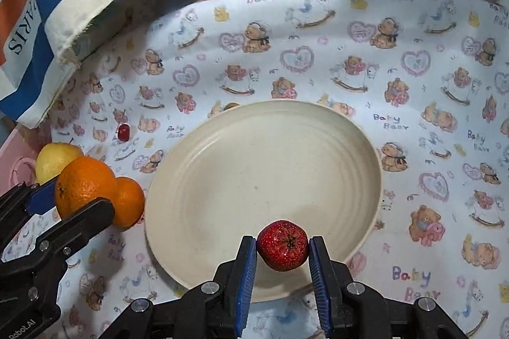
Prompt: From the camera's view, to reach the bear-print cloth near (456, 153), which way must the orange near (86, 186) travel horizontally?
A. left
B. right
Response: B.

Prompt: The bear-print cloth near (456, 153) is fixed. To meet it, should the orange near (86, 186) go farther from the camera or closer to the camera? Pick one of those two.
A. farther
B. closer
Response: A.

Prompt: To get to the small red fruit near (283, 245), must the orange near (86, 186) move right or left in the picture?
A. left
B. right
Response: B.

Prompt: Should the orange near (86, 186) go down or up in the frame in order to reach the small red fruit near (283, 245)?
A. down
B. up
Response: A.

Prompt: Camera-relative depth: does the bear-print cloth near (456, 153) move closer or farther to get to the small red fruit near (283, 245)?
A. farther
B. closer
Response: B.

Prompt: In image coordinates, must the bear-print cloth near (456, 153) move up or down to reach the small red fruit near (283, 245)?
A. up
B. down
Response: B.

Prompt: Is the small red fruit near (283, 245) too wide for gripper fingers that max out at 2 in?
A. No
B. Yes
Response: A.

